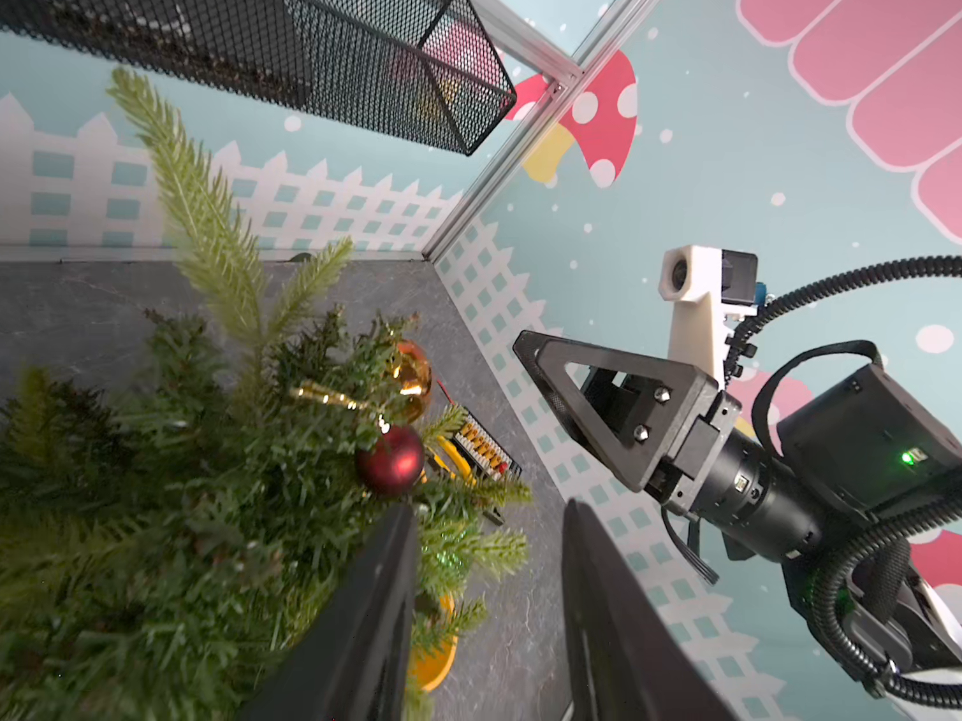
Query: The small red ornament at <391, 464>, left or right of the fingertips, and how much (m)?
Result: 0.034 to the left
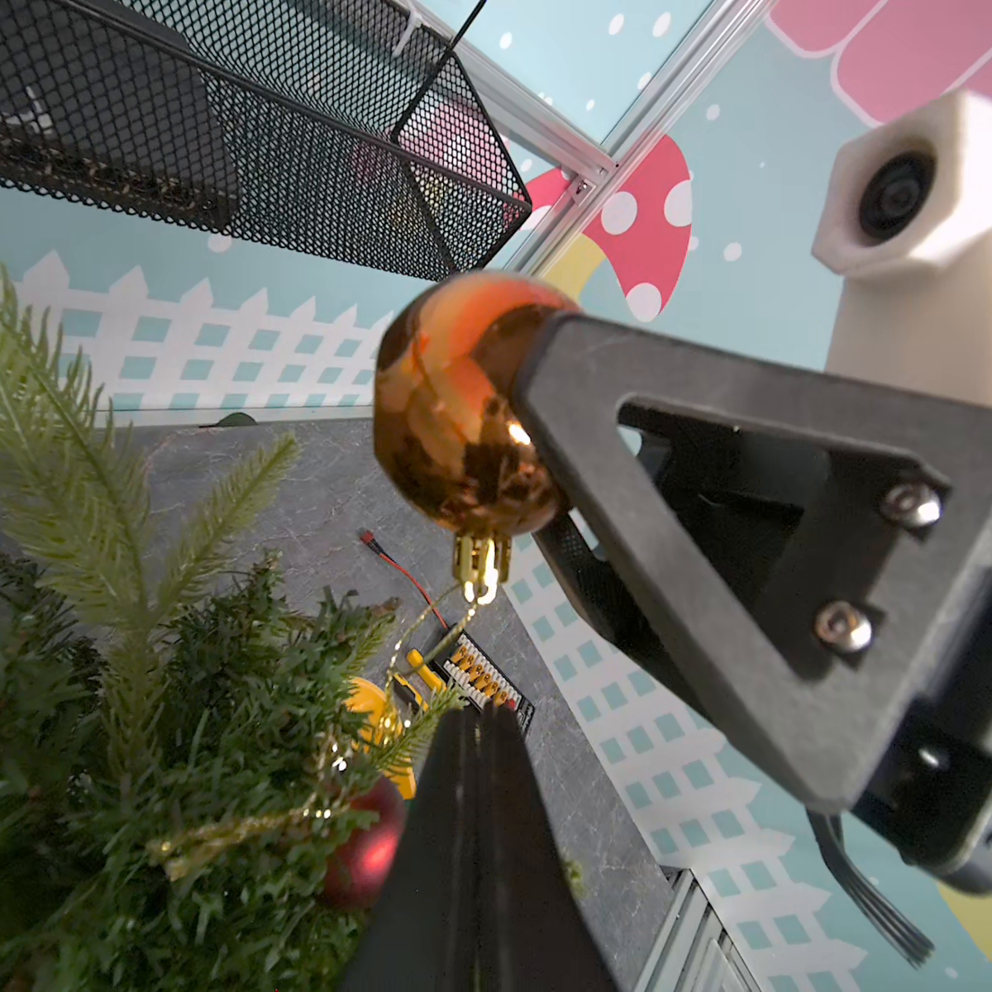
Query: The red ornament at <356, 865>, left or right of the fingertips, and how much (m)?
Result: 0.025 to the left
